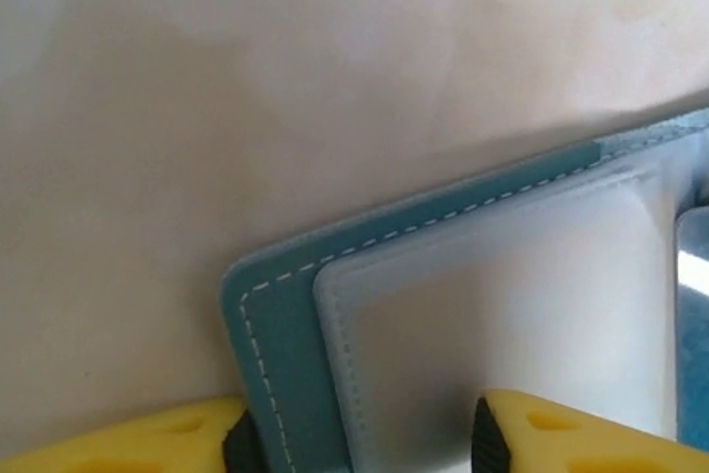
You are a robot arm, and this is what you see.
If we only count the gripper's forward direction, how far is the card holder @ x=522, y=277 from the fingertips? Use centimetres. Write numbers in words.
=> One centimetre.
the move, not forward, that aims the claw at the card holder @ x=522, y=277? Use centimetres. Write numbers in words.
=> Right: two centimetres and up: two centimetres.
